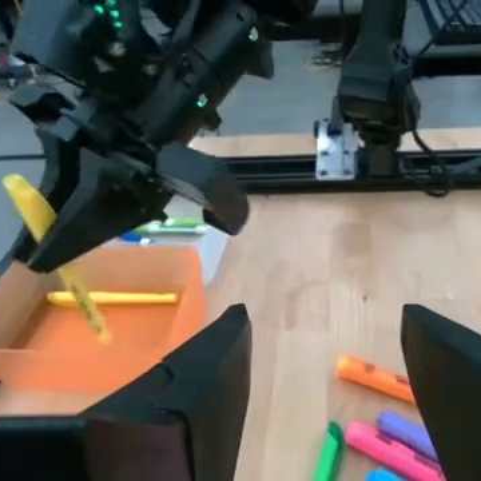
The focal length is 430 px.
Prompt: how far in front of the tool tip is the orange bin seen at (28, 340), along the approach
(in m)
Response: 0.263

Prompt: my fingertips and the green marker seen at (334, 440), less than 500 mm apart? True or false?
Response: True.

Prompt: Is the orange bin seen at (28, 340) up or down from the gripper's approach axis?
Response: down

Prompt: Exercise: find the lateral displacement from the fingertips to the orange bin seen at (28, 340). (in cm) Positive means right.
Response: -25.8

